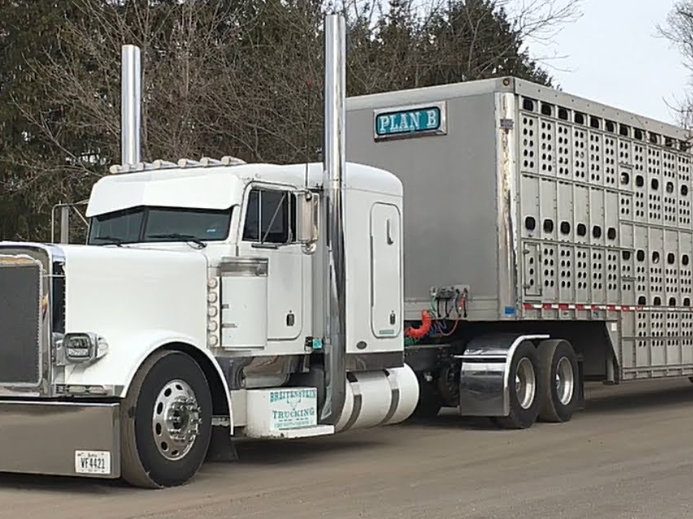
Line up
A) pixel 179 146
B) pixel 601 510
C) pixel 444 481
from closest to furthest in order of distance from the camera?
pixel 601 510 < pixel 444 481 < pixel 179 146

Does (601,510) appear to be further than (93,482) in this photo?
No

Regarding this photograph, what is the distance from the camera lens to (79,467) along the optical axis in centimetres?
978

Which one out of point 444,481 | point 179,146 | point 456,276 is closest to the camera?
point 444,481

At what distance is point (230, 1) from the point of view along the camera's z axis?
90.7ft

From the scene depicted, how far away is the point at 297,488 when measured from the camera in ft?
34.2

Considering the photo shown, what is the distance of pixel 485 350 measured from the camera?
15.2 meters

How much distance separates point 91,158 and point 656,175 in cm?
1277

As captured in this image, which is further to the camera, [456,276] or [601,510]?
[456,276]

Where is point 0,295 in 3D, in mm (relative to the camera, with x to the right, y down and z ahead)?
(-2846, 300, 10218)

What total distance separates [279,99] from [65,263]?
1496cm

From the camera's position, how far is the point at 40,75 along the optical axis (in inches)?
1008

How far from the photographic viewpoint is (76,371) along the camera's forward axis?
32.7ft

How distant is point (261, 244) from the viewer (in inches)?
459

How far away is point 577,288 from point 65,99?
1210cm

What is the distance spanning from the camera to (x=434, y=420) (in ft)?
55.4

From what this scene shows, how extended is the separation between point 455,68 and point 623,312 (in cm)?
1142

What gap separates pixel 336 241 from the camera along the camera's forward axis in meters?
12.1

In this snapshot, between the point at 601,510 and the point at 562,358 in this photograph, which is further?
the point at 562,358

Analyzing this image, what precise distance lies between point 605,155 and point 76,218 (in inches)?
279

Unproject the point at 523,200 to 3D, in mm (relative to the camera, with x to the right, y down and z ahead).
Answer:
(2164, -725, 15098)

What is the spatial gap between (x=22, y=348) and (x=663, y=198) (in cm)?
1085

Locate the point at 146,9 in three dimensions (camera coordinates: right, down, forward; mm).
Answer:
(-3915, -4899, 24270)
